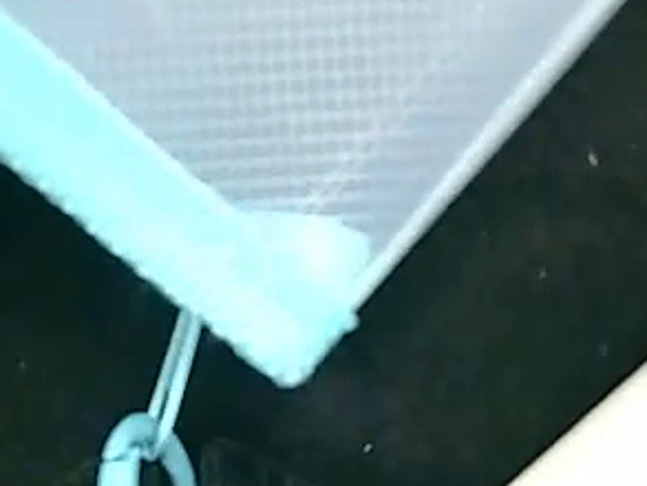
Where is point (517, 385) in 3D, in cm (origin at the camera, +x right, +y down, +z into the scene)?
(2.6, 1.9, 13.3)

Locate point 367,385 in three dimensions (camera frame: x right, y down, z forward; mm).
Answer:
(6, 19, 130)

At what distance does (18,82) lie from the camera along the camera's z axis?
0.104 metres

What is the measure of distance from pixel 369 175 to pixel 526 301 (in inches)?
1.06

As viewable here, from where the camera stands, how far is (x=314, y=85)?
12.7 cm

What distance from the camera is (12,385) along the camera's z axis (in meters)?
0.124

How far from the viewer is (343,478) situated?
131mm

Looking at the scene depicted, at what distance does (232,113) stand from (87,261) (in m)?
0.026

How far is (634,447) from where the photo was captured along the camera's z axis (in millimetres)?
129

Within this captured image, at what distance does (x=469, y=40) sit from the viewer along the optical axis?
0.129 m

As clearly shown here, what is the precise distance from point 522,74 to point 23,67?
62 mm

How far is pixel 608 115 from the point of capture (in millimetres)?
132

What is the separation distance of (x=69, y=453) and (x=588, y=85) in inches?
3.22

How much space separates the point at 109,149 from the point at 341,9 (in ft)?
0.124

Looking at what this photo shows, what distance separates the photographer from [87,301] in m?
0.125

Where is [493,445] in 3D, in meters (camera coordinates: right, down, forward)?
(0.023, 0.027, 0.133)

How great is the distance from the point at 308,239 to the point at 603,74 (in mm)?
44

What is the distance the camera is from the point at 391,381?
13.0 cm
